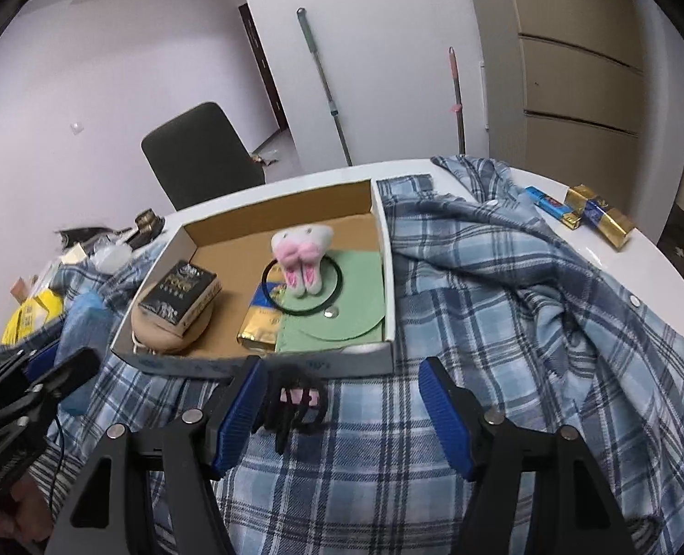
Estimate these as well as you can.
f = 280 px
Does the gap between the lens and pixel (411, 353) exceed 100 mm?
Yes
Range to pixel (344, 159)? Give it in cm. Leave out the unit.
134.1
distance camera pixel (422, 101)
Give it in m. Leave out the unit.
1.056
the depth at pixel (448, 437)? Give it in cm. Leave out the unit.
7.5
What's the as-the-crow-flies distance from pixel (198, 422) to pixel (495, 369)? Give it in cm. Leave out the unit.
16.6
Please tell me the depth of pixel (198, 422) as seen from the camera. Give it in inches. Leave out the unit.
2.7
